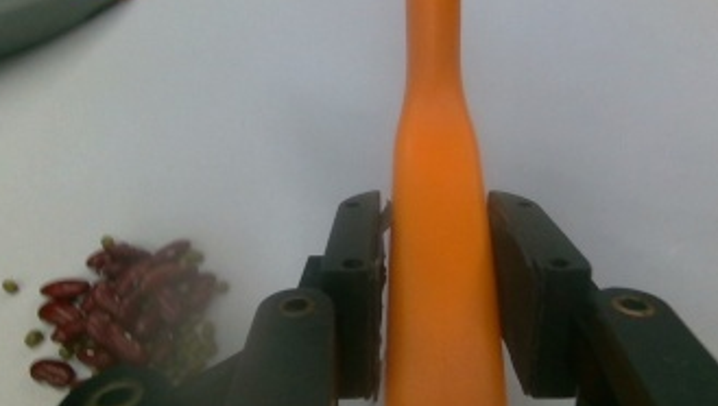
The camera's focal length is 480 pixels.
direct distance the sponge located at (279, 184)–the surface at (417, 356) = Not visible.
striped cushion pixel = No striped cushion in view.
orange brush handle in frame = 1.
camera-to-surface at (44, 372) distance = 158mm.
